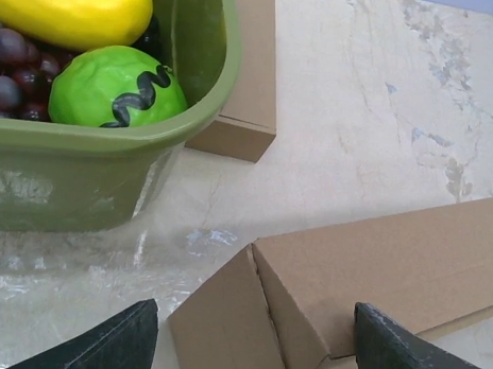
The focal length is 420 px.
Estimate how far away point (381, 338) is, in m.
0.110
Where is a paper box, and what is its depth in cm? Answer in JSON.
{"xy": [266, 326], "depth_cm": 17.5}
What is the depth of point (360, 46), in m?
0.544
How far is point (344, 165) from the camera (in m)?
0.457
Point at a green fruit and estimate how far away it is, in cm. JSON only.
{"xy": [113, 87], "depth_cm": 22.5}
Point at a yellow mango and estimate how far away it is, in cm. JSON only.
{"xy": [80, 18], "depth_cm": 26.5}
